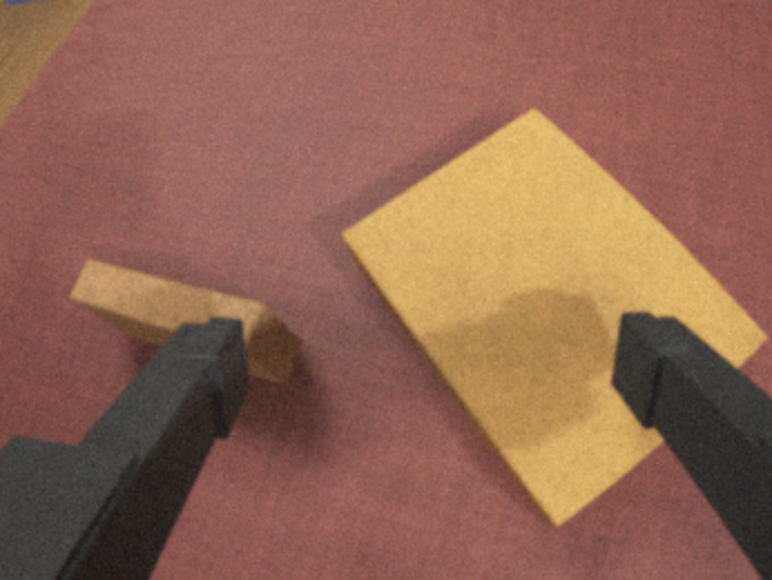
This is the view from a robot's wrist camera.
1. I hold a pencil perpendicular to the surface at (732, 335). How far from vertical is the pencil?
0°
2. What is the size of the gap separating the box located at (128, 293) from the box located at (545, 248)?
3.1 centimetres
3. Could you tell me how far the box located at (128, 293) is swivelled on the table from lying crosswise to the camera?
16°
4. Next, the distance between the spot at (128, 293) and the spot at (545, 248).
13.5 centimetres
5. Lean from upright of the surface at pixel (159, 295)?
90°
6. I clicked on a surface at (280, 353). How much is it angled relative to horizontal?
90°
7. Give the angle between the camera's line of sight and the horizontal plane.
63°
